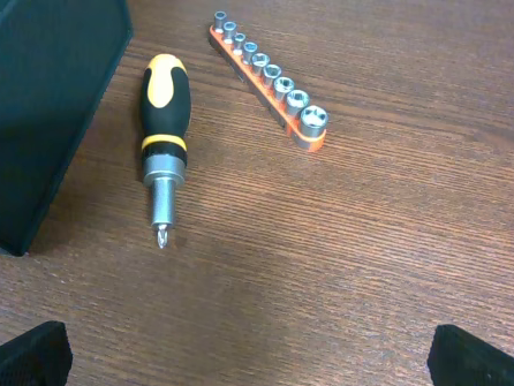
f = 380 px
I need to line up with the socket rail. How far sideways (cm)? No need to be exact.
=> Right by 1 cm
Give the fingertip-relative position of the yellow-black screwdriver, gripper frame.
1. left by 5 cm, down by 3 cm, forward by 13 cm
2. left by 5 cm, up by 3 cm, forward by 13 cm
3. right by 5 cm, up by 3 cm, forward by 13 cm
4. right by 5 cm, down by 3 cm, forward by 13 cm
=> 2
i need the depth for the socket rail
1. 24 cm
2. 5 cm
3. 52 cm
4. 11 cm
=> 1
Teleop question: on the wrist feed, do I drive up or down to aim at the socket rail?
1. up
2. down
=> 1
